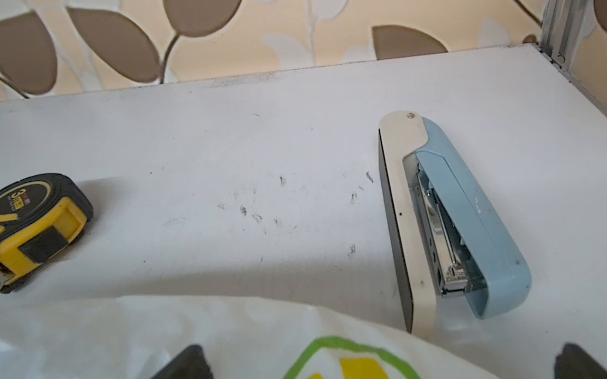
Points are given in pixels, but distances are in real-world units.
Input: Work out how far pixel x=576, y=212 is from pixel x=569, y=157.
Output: It's about 5.9 centimetres.
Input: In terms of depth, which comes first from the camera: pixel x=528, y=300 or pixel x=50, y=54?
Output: Pixel x=528, y=300 is closer.
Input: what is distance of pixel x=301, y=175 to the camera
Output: 30.7 centimetres from the camera.
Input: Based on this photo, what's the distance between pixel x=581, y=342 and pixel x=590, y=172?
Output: My estimate is 13.6 centimetres.
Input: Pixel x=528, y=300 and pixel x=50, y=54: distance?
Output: Just about 55.7 centimetres.
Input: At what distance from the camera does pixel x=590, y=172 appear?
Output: Looks like 24.4 centimetres.
